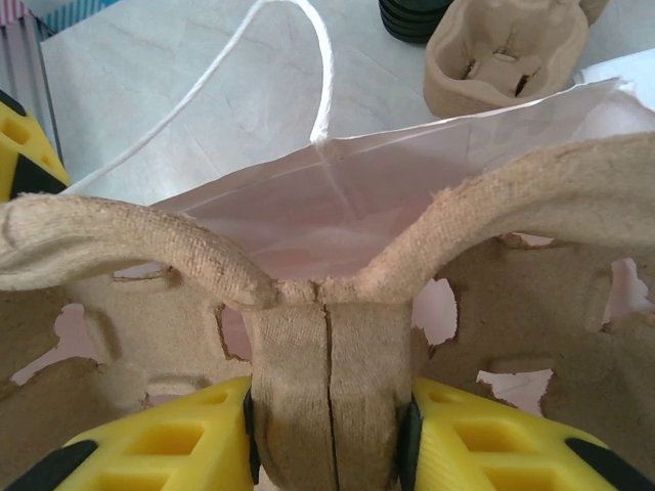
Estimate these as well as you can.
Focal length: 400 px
Estimate the true distance between the point at column 452, row 82 and the brown pulp cup carrier at column 328, row 338. (in m) Tell me briefly. -> Somewhere around 0.286 metres.
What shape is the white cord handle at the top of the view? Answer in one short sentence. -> It curves up and over in a loop, like an arch.
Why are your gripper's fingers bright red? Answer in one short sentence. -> They aren't red; my gripper's fingers are yellow with black parts.
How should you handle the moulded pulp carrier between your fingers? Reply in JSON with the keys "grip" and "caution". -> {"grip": "Hold it by the central divider with gentle, even pressure", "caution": "Avoid squeezing or twisting hard, as the pulp can crush or tear"}
How far is the brown pulp cup carrier at column 328, row 338 from me, looking through this camera in m? Tell me briefly. -> 0.072 metres or so.
Less than 0.1 metres between the lens and the point at column 452, row 82? -> nope
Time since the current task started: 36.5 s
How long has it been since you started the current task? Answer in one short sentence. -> It has been 36.5 s since I started the current task.
What's the camera depth reading for the point at column 253, row 278 in m? Answer in a sentence. -> The point at column 253, row 278 sits about 0.069 metres away.
